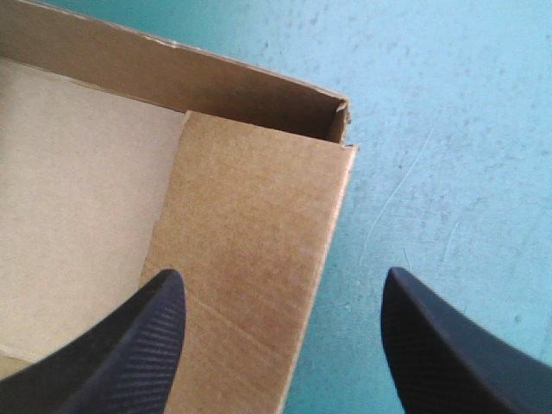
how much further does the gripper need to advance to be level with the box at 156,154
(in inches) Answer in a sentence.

Moving straight along its axis, the tool tip reaches the level of the box at 156,154 after 6.1 in.

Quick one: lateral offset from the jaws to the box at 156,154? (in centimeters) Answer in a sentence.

Measured left/right from the fingertips, the box at 156,154 sits 7.7 cm left.

